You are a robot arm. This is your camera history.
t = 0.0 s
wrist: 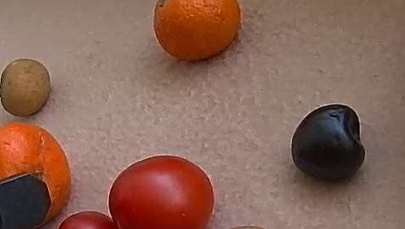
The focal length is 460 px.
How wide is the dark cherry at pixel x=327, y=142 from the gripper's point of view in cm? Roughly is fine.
2 cm

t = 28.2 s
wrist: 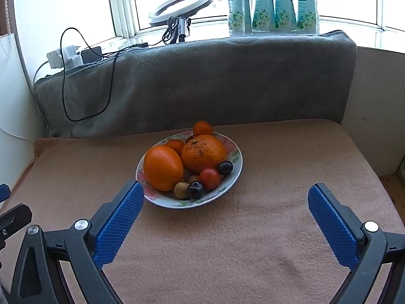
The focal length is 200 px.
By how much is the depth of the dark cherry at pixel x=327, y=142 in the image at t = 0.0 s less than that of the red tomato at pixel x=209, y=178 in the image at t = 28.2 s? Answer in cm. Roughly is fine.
14 cm

